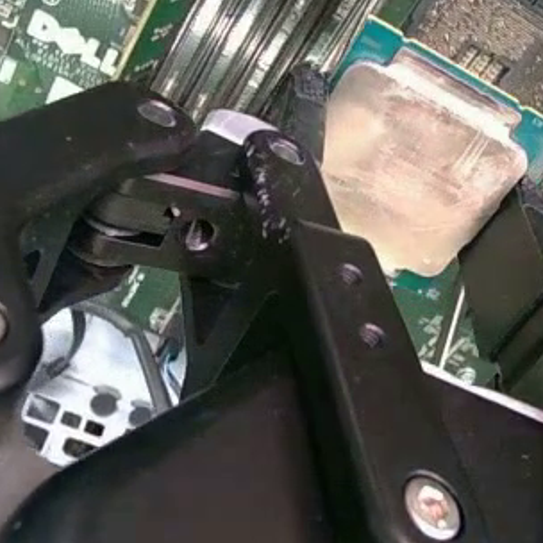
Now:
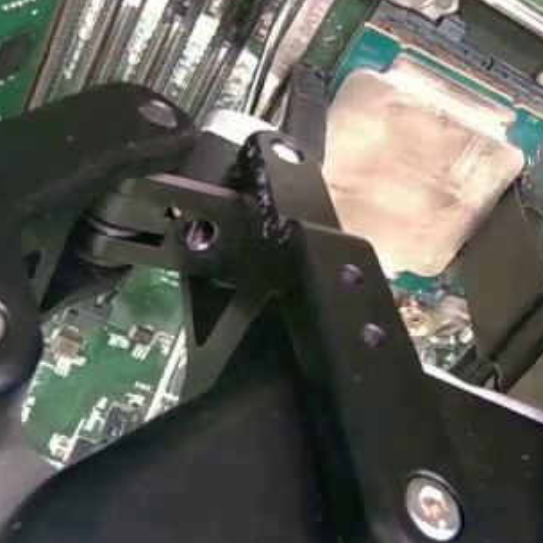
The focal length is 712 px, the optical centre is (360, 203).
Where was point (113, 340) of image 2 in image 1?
hidden
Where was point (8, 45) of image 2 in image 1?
out of view
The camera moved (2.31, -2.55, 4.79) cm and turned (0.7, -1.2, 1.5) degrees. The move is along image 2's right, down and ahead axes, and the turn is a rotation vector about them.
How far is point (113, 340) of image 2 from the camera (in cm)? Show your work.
Same point in image 1: hidden, so can't triangulate
Depth ≈ 18.6 cm
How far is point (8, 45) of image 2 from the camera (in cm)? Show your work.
Same point in image 1: out of view, so can't triangulate
Depth ≈ 11.9 cm
